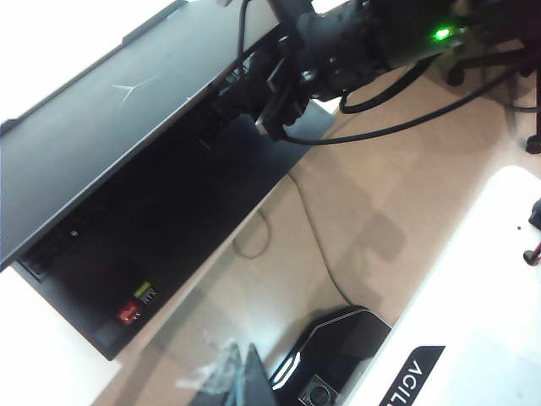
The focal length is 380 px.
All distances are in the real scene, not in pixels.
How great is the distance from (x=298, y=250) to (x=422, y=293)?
2.558 ft

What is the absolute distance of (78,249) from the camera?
0.376 metres

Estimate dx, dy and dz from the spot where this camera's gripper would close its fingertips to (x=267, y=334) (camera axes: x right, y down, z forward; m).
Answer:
(-0.020, 0.338, 1.011)

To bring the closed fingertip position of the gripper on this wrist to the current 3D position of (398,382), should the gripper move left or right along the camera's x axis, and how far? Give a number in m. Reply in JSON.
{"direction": "right", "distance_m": 0.132}

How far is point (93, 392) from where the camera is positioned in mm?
348

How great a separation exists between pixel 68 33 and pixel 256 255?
0.817 meters

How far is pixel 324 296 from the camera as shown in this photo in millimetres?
1166

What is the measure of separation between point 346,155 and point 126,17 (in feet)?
3.124

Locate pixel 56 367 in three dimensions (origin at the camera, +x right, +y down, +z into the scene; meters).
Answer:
(-0.203, 0.150, 0.352)

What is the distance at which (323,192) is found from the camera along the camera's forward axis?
1.285 m

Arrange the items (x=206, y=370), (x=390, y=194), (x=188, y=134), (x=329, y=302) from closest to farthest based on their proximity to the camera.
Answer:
(x=188, y=134) < (x=206, y=370) < (x=329, y=302) < (x=390, y=194)

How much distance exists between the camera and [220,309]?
1.114 m

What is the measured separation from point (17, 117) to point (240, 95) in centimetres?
28.8

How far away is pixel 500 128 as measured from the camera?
1480mm

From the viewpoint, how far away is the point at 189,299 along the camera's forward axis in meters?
1.114

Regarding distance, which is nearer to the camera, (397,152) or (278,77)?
(278,77)

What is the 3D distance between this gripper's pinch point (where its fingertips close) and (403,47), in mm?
218

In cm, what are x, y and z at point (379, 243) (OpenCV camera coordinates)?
(33.3, 12.8, 125.2)

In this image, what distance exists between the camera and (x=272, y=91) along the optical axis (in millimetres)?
275

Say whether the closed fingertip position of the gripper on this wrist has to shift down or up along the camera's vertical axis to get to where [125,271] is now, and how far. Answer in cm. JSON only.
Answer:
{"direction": "down", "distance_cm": 2.8}

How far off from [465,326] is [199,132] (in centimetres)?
36.5

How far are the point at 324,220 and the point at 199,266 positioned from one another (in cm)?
89.4

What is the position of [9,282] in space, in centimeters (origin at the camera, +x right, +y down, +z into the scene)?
(-26.0, 7.7, 37.3)

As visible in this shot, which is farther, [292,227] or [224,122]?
[292,227]

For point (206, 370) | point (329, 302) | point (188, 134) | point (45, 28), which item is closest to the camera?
point (188, 134)

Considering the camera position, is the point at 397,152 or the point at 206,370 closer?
the point at 206,370

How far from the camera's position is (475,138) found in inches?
57.09
